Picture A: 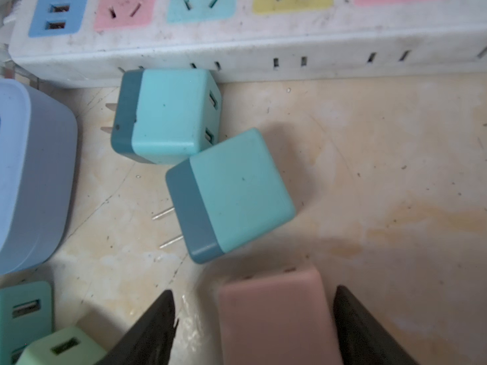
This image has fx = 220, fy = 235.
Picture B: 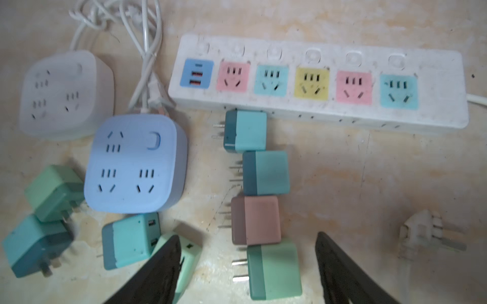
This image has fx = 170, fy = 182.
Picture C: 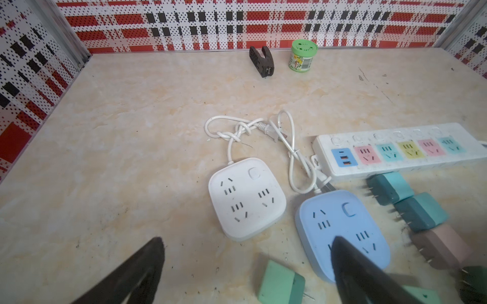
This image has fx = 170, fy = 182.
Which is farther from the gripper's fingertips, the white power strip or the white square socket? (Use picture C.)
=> the white power strip
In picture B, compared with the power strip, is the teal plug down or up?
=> down
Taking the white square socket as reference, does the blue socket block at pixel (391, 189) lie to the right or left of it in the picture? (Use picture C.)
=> right
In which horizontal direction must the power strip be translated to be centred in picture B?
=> left
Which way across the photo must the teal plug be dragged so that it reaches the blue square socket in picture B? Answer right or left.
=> right
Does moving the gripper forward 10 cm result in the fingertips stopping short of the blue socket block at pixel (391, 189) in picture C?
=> yes
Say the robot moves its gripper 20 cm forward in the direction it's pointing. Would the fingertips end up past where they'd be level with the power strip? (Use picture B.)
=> yes
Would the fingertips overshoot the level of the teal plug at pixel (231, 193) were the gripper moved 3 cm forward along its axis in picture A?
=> yes
